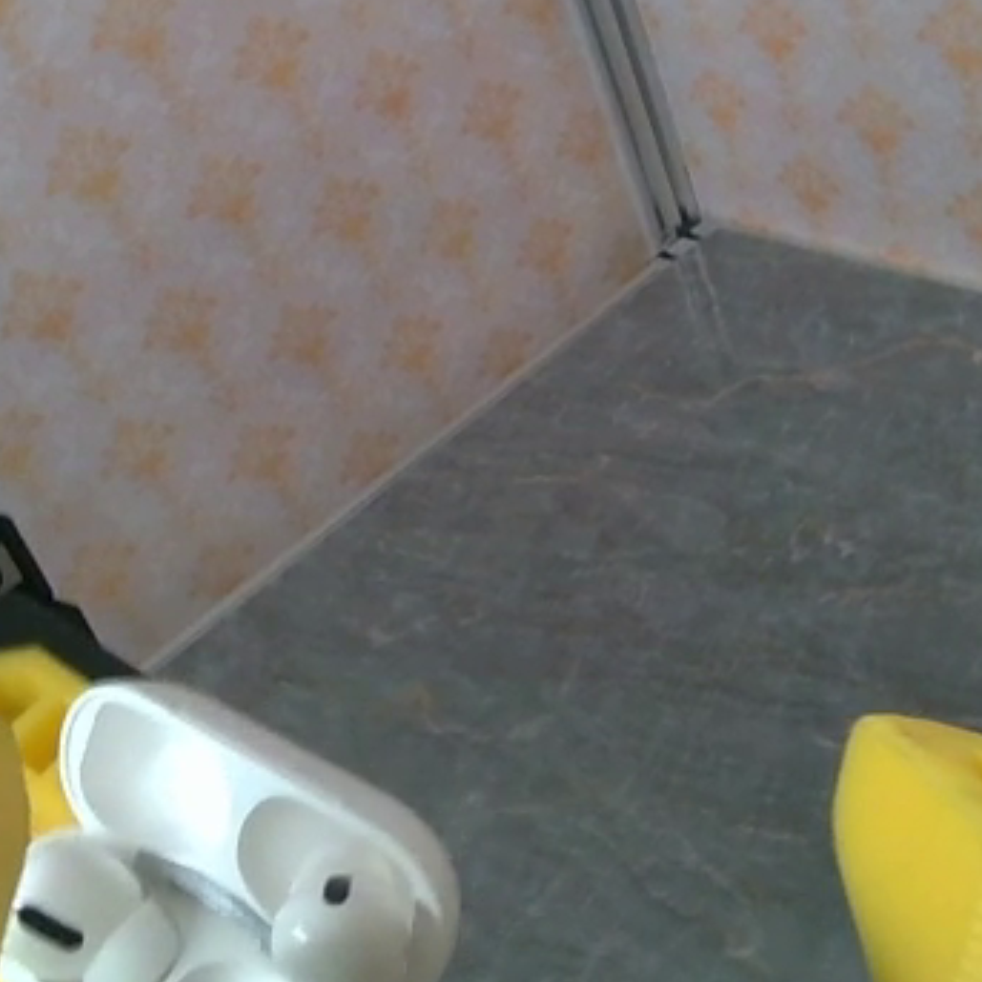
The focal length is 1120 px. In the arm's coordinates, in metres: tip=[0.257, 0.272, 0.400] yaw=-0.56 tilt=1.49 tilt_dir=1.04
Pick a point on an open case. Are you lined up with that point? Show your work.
Open case: at (250, 874)
Going straight down, the gripper lands: below the image
Error right in the image ~ -0.037 m
Error up in the image ~ 0.019 m
Image right, in the arm's axes = (cos(yaw), sin(yaw)) = (cos(-0.56), sin(-0.56)) = (0.847, -0.531)
Image up, in the arm's axes = (-sin(yaw), cos(yaw)) = (0.531, 0.847)
Move = error right * image right + error up * image up = -0.037 * (0.847, -0.531) + 0.019 * (0.531, 0.847) = (-0.021, 0.036) m
New position = tip + move = (0.257, 0.272) + (-0.021, 0.036) = (0.236, 0.308) m
Distance to move = sqrt((-0.021)**2 + 0.036**2) = 0.042 m
Lined up (within 0.02 m)? 0.042 >= 0.02, so no
